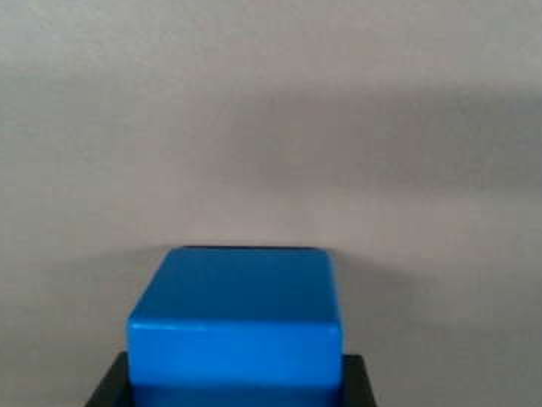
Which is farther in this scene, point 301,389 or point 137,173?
point 137,173

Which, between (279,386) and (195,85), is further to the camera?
(195,85)

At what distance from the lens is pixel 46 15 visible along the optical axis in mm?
165

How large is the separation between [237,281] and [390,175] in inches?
2.20

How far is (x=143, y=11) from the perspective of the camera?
16.3 centimetres

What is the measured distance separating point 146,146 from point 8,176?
45mm

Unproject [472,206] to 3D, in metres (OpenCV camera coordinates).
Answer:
(0.061, 0.001, 0.174)

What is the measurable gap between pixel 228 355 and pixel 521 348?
0.103m

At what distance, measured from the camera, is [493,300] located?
0.182m

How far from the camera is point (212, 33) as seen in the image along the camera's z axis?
0.538 ft

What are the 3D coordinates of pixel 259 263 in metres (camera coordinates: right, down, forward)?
(-0.003, 0.017, 0.169)

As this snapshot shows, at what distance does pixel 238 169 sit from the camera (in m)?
0.174

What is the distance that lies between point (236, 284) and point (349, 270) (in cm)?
4.2

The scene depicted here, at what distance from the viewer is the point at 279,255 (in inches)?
6.84

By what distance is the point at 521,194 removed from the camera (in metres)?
0.172

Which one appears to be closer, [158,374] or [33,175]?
[158,374]

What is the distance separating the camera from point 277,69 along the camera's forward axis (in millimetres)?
166

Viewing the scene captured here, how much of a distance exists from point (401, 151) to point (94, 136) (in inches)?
3.63

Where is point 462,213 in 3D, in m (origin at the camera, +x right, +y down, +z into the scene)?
(0.058, 0.003, 0.175)

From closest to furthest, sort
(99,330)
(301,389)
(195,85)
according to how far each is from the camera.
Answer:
(301,389)
(195,85)
(99,330)

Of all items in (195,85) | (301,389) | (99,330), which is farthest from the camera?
(99,330)

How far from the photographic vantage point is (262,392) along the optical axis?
5.49 inches
